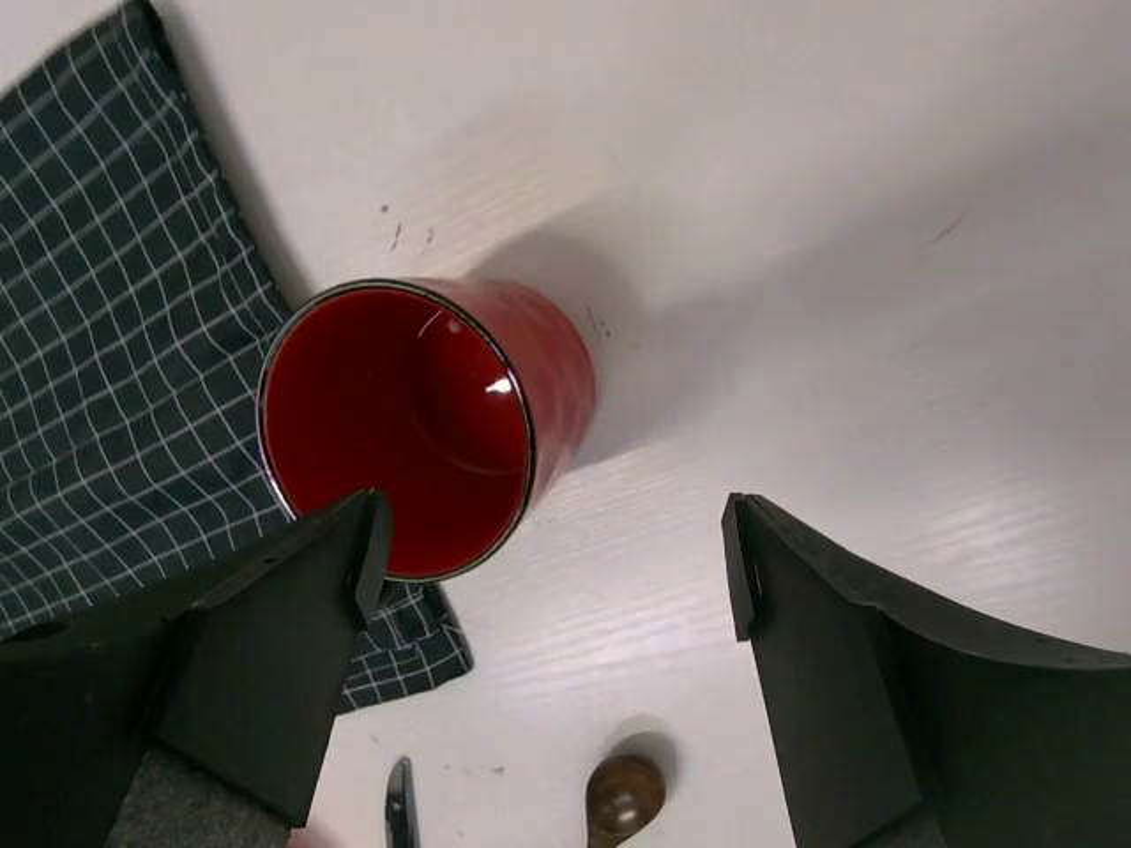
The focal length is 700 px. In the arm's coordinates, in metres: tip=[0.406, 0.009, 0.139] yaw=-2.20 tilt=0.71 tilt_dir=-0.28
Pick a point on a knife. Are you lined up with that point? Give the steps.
Knife: pixel (394, 811)
Going straight down, the gripper lands at: (657, 408)
Offset right in the picture ~ -0.127 m
Offset up in the picture ~ -0.214 m
Picture right, in the arm's axes = (cos(yaw), sin(yaw)) = (cos(-2.20), sin(-2.20)) = (-0.589, -0.808)
Picture up, in the arm's axes = (-sin(yaw), cos(yaw)) = (0.808, -0.589)
Move = offset right * picture right + offset up * picture up = -0.127 * (-0.589, -0.808) + (-0.214) * (0.808, -0.589) = (-0.098, 0.229) m
New position = tip + move = (0.406, 0.009) + (-0.098, 0.229) = (0.308, 0.238) m
Length of the move = sqrt((-0.098)**2 + 0.229**2) = 0.249 m
Lined up (within 0.02 m)? 0.249 >= 0.02, so no
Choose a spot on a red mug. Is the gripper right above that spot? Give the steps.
Red mug: pixel (433, 393)
Going straight down, the gripper lands at: (657, 408)
Offset right in the picture ~ -0.087 m
Offset up in the picture ~ 0.002 m
Picture right, in the arm's axes = (cos(yaw), sin(yaw)) = (cos(-2.20), sin(-2.20)) = (-0.589, -0.808)
Picture up, in the arm's axes = (-sin(yaw), cos(yaw)) = (0.808, -0.589)
Move = offset right * picture right + offset up * picture up = -0.087 * (-0.589, -0.808) + 0.002 * (0.808, -0.589) = (0.053, 0.069) m
New position = tip + move = (0.406, 0.009) + (0.053, 0.069) = (0.459, 0.078) m
Length of the move = sqrt(0.053**2 + 0.069**2) = 0.087 m
Lined up (within 0.02 m)? 0.087 >= 0.02, so no
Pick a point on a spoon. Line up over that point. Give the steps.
Spoon: pixel (626, 794)
Going straight down, the gripper lands at: (657, 408)
Offset right in the picture ~ -0.006 m
Offset up in the picture ~ -0.159 m
Picture right, in the arm's axes = (cos(yaw), sin(yaw)) = (cos(-2.20), sin(-2.20)) = (-0.589, -0.808)
Picture up, in the arm's axes = (-sin(yaw), cos(yaw)) = (0.808, -0.589)
Move = offset right * picture right + offset up * picture up = -0.006 * (-0.589, -0.808) + (-0.159) * (0.808, -0.589) = (-0.125, 0.098) m
New position = tip + move = (0.406, 0.009) + (-0.125, 0.098) = (0.281, 0.107) m
Length of the move = sqrt((-0.125)**2 + 0.098**2) = 0.159 m
Already lined up (within 0.02 m)? 0.159 >= 0.02, so no
